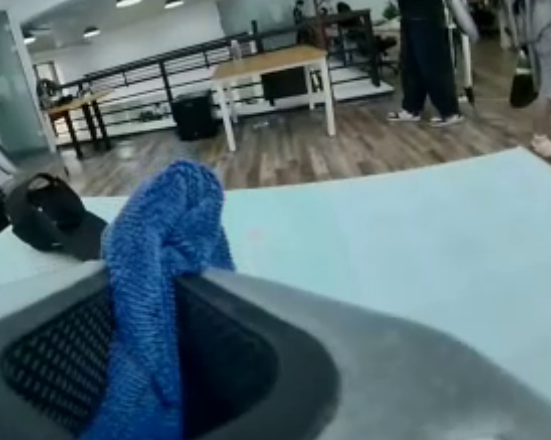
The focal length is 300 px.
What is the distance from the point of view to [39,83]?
2459 mm

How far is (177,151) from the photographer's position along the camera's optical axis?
2.880 metres

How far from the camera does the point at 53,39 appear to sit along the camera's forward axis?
3.539 m

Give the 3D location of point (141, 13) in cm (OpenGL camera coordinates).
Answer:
(-223.2, 372.5, -423.1)

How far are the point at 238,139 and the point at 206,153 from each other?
1.249 ft

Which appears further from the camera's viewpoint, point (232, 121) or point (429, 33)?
point (232, 121)

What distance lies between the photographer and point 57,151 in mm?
3370

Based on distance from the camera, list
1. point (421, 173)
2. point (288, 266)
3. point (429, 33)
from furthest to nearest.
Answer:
1. point (429, 33)
2. point (421, 173)
3. point (288, 266)

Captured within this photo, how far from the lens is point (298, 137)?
2764mm

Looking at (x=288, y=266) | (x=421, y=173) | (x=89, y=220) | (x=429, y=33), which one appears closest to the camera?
(x=288, y=266)

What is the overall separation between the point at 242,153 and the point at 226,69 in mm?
858

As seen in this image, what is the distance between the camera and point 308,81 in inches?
129.66

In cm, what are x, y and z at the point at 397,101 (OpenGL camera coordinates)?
(133.2, 113.4, -315.0)

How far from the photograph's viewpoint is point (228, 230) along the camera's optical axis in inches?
21.33

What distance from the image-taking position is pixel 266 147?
2.667 metres

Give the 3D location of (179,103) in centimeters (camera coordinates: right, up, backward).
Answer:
(-93.6, 117.4, -285.1)

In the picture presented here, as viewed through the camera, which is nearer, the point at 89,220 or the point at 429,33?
the point at 89,220

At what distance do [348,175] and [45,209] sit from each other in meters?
1.860

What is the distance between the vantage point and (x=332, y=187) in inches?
24.55

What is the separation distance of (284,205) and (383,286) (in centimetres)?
23.9

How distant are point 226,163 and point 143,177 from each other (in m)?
0.738

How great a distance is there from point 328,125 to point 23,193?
8.286ft
